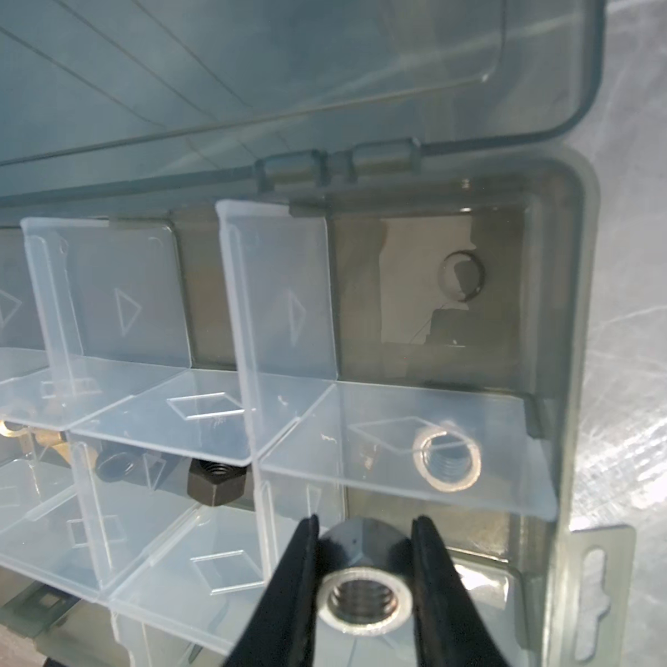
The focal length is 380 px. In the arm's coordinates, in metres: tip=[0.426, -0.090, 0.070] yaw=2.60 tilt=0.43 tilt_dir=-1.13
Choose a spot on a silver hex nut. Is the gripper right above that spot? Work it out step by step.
Silver hex nut: at (367, 601)
Going straight down, the gripper lands at: (361, 537)
Offset right in the image: about 0.004 m
Offset up in the image: about -0.008 m
Image right, in the arm's axes = (cos(yaw), sin(yaw)) = (cos(2.60), sin(2.60)) = (-0.857, 0.516)
Image up, in the arm's axes = (-sin(yaw), cos(yaw)) = (-0.516, -0.857)
Move = offset right * image right + offset up * image up = 0.004 * (-0.857, 0.516) + (-0.008) * (-0.516, -0.857) = (0.001, 0.009) m
Target = tip + move = (0.426, -0.090) + (0.001, 0.009) = (0.427, -0.081) m
Distance to move = sqrt(0.001^2 + 0.009^2) = 0.009 m
Lined up (within 0.02 m)? 0.009 < 0.02, so yes
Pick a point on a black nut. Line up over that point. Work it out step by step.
Black nut: at (217, 479)
Going straight down, the gripper lands at: (361, 537)
Offset right in the image: about -0.076 m
Offset up in the image: about -0.023 m (measured in the arm's xy plane; from this camera angle, the point appears above the landing spot)
Image right, in the arm's axes = (cos(yaw), sin(yaw)) = (cos(2.60), sin(2.60)) = (-0.857, 0.516)
Image up, in the arm's axes = (-sin(yaw), cos(yaw)) = (-0.516, -0.857)
Move = offset right * image right + offset up * image up = -0.076 * (-0.857, 0.516) + (-0.023) * (-0.516, -0.857) = (0.077, -0.020) m
Target = tip + move = (0.426, -0.090) + (0.077, -0.020) = (0.503, -0.110) m
Distance to move = sqrt(0.077^2 + (-0.020)^2) = 0.080 m
Lined up already (within 0.02 m)? 0.080 >= 0.02, so no
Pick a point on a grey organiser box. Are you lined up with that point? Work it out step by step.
Grey organiser box: at (571, 346)
Going straight down, the gripper lands at: (361, 537)
Offset right in the image: about 0.043 m
Offset up in the image: about 0.049 m
Image right, in the arm's axes = (cos(yaw), sin(yaw)) = (cos(2.60), sin(2.60)) = (-0.857, 0.516)
Image up, in the arm's axes = (-sin(yaw), cos(yaw)) = (-0.516, -0.857)
Move = offset right * image right + offset up * image up = 0.043 * (-0.857, 0.516) + 0.049 * (-0.516, -0.857) = (-0.062, -0.020) m
Target = tip + move = (0.426, -0.090) + (-0.062, -0.020) = (0.364, -0.110) m
Distance to move = sqrt((-0.062)^2 + (-0.020)^2) = 0.065 m
Lined up (within 0.02 m)? 0.065 >= 0.02, so no
